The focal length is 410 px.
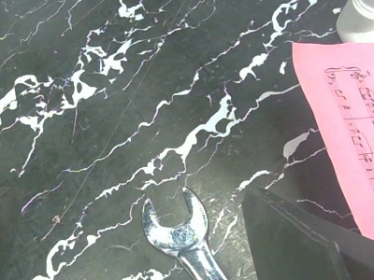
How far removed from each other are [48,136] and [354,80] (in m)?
0.23

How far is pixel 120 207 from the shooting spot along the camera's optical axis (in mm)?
303

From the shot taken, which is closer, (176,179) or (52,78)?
(176,179)

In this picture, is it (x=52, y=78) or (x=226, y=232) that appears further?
(x=52, y=78)

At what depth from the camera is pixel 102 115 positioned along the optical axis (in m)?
0.33

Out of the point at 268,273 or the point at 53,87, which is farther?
the point at 53,87

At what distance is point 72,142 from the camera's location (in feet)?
1.05

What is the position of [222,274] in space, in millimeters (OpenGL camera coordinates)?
(23, -93, -284)

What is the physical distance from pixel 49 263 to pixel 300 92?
0.23 metres

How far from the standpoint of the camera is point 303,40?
0.34 meters

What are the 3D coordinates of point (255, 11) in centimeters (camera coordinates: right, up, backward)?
(5.6, 10.9, -35.1)

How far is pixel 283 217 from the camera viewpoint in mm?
114

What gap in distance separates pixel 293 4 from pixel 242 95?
9.4 cm

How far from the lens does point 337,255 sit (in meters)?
0.08

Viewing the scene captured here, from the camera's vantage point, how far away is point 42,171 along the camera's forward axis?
0.31 m

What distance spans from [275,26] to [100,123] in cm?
16.4

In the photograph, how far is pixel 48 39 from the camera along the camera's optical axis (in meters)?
0.35
